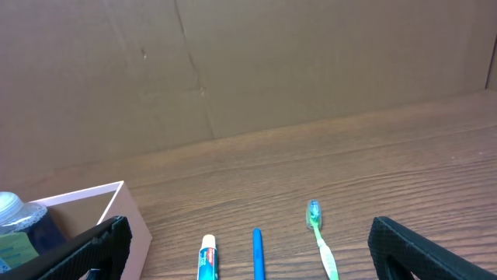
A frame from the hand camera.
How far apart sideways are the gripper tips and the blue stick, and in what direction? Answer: right: 0.5 inches
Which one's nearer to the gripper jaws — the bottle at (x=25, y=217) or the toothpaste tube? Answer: the toothpaste tube
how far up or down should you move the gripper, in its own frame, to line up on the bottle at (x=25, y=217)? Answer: down: 5.3 inches
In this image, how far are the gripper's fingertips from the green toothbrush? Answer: 10.0 inches
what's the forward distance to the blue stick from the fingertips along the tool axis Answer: 6.2 inches
